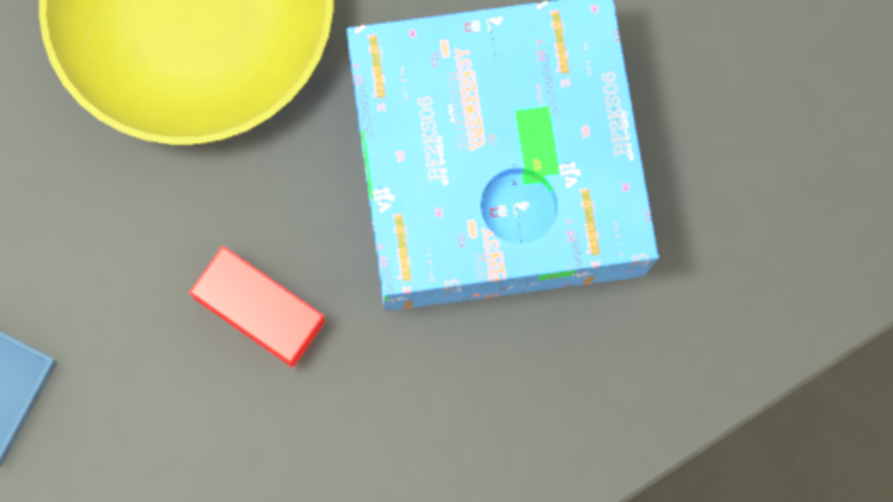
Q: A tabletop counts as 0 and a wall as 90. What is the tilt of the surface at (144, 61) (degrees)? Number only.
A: 0
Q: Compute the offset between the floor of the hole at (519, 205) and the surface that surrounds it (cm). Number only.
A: 1.4
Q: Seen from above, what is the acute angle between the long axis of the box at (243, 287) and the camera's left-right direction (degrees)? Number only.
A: 34
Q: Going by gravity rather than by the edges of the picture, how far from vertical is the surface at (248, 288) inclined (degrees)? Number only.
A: 90
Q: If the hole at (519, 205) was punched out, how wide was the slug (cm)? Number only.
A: 3.5
